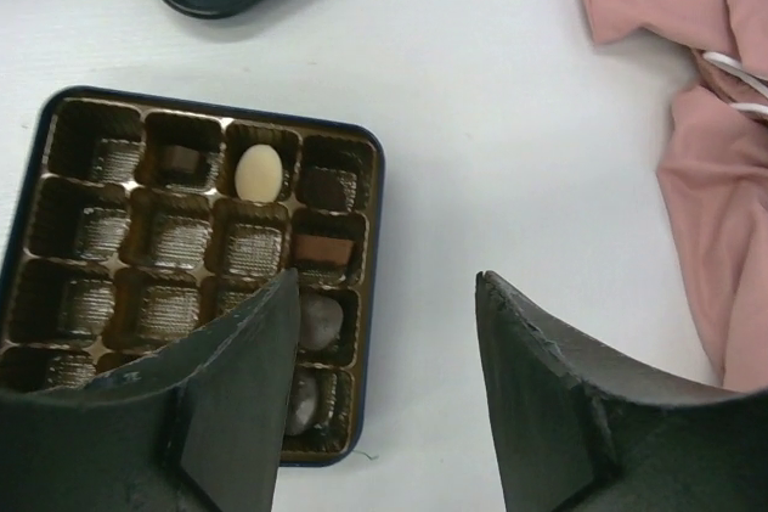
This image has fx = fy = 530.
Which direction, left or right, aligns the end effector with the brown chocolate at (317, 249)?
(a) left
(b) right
a
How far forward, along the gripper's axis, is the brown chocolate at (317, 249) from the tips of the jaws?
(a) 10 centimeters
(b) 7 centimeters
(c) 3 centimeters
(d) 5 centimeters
a
